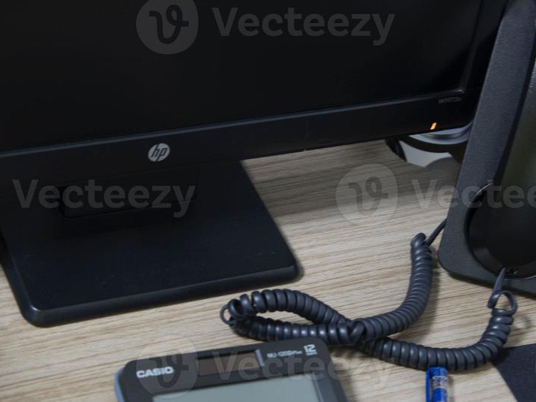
The true length of the monitor base at (141, 246), not its pixel size, is 162 mm.
